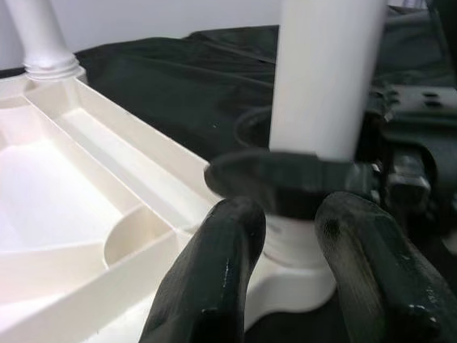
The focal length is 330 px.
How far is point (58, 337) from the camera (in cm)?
13.1
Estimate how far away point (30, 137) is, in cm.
30.5
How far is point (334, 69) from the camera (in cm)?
11.8
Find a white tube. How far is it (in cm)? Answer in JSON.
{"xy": [332, 30], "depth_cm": 11.2}
